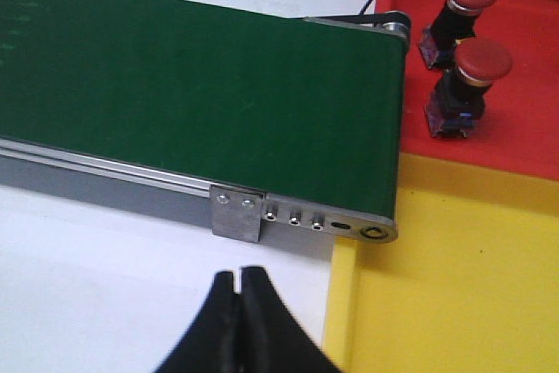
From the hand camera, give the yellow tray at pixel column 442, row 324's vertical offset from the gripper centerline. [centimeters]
About 13.4 cm down.

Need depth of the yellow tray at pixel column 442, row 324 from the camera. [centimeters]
Around 32.3 cm.

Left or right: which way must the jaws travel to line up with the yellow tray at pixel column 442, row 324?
Right for the yellow tray at pixel column 442, row 324.

